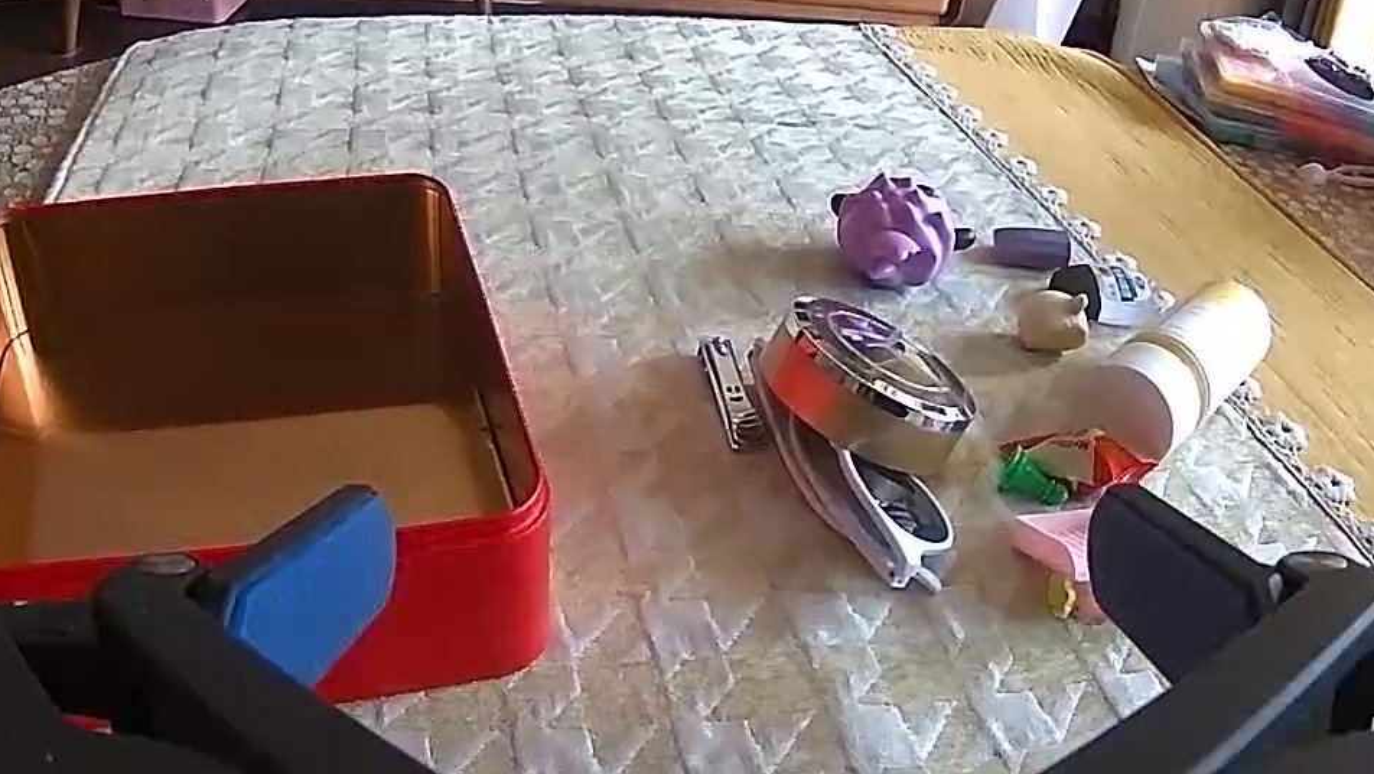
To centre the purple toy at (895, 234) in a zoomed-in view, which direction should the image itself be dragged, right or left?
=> Left
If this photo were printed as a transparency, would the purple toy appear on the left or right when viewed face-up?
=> Right
